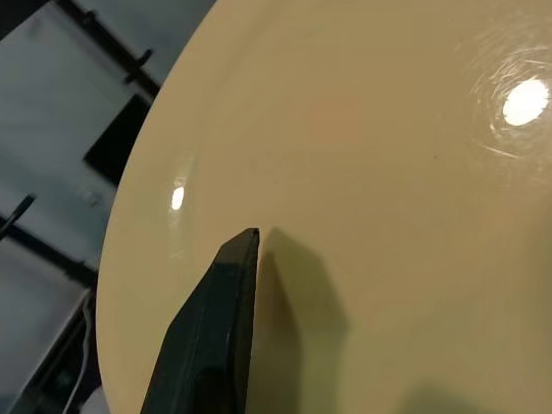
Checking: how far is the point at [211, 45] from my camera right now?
15.9 cm.
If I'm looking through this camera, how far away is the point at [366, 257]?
9.8 cm.
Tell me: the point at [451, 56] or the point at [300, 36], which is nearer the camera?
The point at [451, 56].
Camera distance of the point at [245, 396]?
8.1 cm.
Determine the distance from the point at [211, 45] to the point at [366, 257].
10.7 cm.
